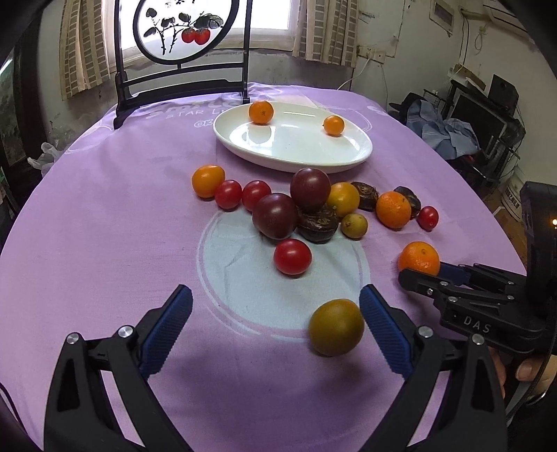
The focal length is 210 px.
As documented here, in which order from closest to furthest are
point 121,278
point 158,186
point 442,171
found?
point 121,278
point 158,186
point 442,171

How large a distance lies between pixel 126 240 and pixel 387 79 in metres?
1.526

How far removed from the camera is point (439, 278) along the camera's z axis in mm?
129

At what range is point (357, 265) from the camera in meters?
0.188

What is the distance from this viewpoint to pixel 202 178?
0.214 metres

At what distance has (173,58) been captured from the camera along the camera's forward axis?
14.27 inches

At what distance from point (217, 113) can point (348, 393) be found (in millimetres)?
491

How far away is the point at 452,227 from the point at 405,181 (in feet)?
0.348

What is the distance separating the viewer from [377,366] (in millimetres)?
124

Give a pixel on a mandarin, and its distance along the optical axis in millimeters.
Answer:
(261, 112), 338 millimeters

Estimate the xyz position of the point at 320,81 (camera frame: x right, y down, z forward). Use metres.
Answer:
(0.260, -0.844, 0.997)

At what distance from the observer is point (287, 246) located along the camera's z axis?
0.166 m

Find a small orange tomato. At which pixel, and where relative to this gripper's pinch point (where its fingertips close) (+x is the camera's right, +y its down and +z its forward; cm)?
(334, 125), offset (10.2, -21.5, 20.2)

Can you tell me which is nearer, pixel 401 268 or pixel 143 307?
pixel 143 307

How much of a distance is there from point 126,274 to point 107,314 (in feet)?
0.142

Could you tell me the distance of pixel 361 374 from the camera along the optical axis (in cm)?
12.0

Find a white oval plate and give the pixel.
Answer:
(348, 158)

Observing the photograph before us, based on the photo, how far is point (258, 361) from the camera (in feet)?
0.416

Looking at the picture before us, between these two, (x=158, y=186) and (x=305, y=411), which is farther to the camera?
(x=158, y=186)

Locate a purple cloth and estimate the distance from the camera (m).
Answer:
[104,208], 0.206 m

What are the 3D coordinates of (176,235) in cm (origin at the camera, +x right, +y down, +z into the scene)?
(-9.6, 0.6, 19.4)

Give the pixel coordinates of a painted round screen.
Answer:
[181,31]

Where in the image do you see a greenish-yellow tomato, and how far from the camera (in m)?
(336, 327), 0.116 m
